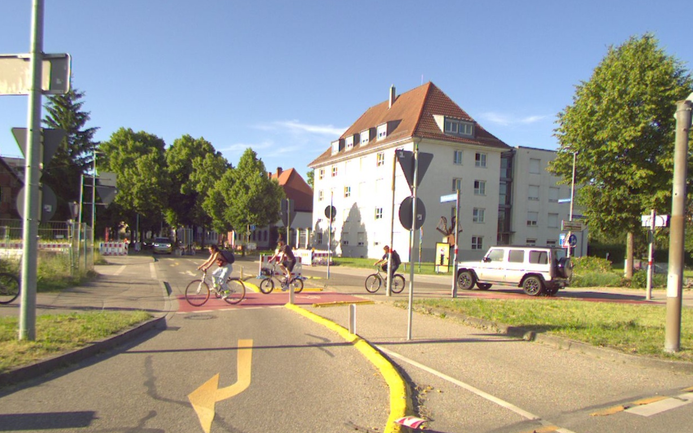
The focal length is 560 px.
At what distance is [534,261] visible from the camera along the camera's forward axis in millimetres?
22591

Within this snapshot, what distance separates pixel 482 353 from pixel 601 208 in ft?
83.1

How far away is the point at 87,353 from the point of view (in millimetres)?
7456

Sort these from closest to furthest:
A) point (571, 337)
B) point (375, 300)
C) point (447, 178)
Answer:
point (571, 337), point (375, 300), point (447, 178)

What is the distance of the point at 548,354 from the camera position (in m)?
8.55

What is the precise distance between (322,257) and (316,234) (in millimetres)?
26060

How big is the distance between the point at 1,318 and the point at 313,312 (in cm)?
624

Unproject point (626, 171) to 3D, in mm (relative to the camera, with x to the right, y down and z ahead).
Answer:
(13463, -2010, 28393)

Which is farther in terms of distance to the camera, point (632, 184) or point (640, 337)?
point (632, 184)

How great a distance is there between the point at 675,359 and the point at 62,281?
51.4 ft

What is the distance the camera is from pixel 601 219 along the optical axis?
31745mm

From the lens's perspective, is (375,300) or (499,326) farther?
(375,300)

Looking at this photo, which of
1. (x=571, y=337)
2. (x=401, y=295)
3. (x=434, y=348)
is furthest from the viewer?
(x=401, y=295)

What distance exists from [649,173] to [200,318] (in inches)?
926

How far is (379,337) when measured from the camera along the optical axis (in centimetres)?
974

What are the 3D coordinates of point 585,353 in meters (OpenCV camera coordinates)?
(3.68, 2.05, 8.85)

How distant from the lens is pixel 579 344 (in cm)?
925

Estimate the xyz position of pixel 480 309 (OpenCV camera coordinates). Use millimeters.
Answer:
(3044, 2058, 12963)

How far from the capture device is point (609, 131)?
27.1m

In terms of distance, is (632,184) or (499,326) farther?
(632,184)

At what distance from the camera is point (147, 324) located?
10.2m

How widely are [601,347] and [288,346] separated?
15.9 feet

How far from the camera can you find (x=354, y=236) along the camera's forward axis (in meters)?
64.0
